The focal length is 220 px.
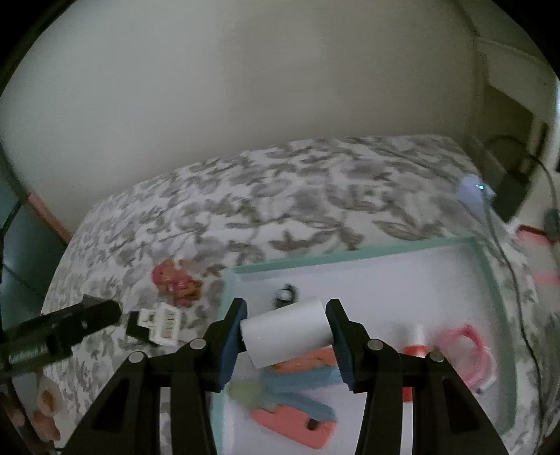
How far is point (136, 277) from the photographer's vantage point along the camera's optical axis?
1.022 feet

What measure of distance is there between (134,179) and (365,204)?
704 millimetres

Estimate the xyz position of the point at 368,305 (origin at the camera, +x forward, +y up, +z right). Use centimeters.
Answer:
(20.0, -5.9, 8.5)

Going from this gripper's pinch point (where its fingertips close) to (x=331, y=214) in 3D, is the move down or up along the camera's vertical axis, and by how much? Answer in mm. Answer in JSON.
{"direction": "up", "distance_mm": 79}

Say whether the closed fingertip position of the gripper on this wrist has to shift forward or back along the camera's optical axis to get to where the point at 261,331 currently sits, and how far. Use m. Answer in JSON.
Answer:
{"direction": "back", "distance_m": 0.034}

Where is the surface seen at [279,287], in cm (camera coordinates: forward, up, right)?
(23.7, -4.5, -0.4)

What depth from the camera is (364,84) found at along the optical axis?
0.33 m

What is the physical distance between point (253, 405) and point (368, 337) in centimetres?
15.7

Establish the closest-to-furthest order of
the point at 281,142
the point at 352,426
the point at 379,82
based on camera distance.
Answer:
the point at 352,426, the point at 379,82, the point at 281,142

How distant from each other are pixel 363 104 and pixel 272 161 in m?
0.24

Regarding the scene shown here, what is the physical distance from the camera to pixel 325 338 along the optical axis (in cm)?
9.5

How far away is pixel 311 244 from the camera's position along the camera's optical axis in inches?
10.36

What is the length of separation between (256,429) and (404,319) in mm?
181

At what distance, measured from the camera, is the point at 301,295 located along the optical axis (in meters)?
0.23

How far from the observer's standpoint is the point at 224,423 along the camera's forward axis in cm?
14.9

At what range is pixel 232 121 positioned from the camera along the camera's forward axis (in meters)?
0.44

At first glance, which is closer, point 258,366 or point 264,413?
point 258,366

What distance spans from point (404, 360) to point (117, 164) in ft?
2.73

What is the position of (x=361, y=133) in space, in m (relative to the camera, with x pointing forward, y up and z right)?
(0.422, 0.259, 0.177)

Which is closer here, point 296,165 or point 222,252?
point 222,252

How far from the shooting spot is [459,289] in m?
0.17

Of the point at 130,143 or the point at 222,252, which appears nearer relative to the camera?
the point at 222,252

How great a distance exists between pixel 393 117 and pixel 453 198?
252 mm

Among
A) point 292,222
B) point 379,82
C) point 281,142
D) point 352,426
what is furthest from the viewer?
point 281,142

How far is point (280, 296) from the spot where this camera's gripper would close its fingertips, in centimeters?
6.6

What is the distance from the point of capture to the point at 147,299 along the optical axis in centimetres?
27.7

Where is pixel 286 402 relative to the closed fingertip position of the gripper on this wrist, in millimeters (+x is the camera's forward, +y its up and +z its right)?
(18, -95, 1)
